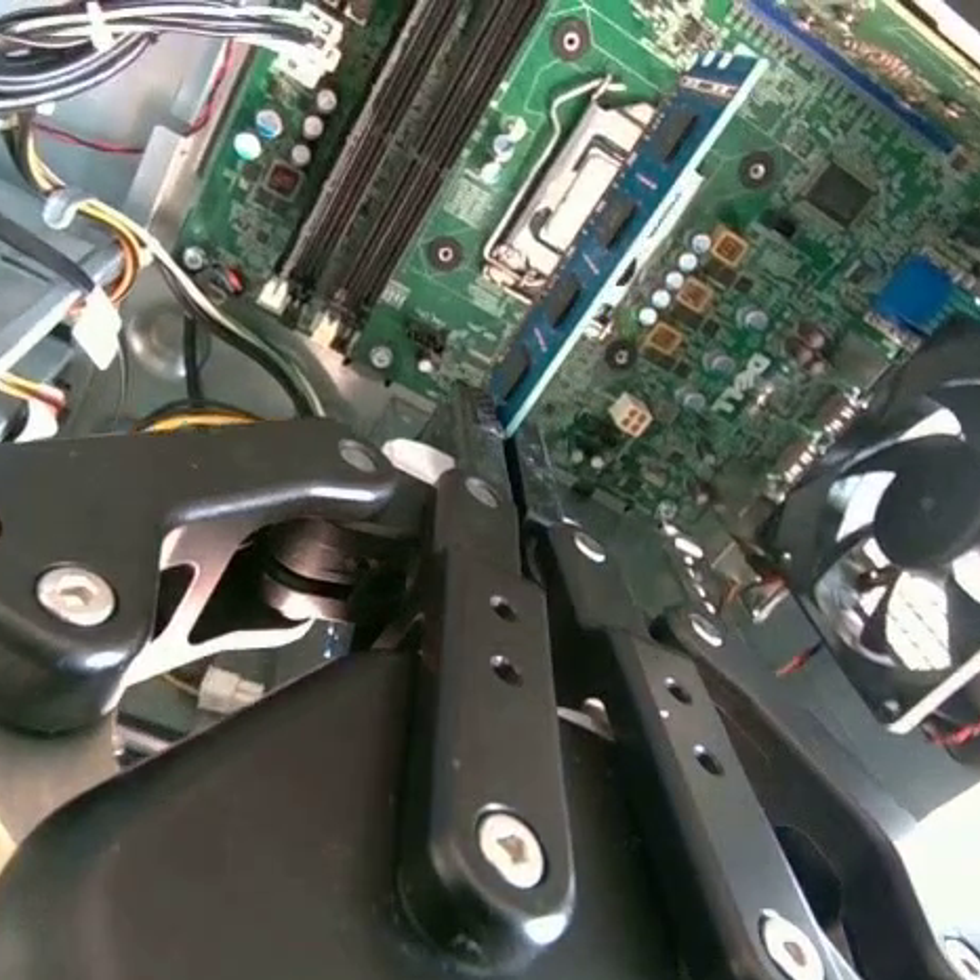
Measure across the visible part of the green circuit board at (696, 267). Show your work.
Physical size ≈ 16.1 cm
Endpoints: (569, 481), (817, 66)
Apparent size = √((817 − 569)² + (481 − 66)²) = 483 px
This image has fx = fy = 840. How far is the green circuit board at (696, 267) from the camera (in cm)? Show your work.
Distance = focal length × physical size / apparent size = 840 × 16.1 / 483 = 28.0 cm
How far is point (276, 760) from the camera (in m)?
0.072
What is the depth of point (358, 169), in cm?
26.2
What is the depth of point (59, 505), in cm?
8.2
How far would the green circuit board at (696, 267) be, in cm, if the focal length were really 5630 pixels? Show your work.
Distance = focal length × physical size / apparent size = 5630 × 16.1 / 483 = 187.7 cm
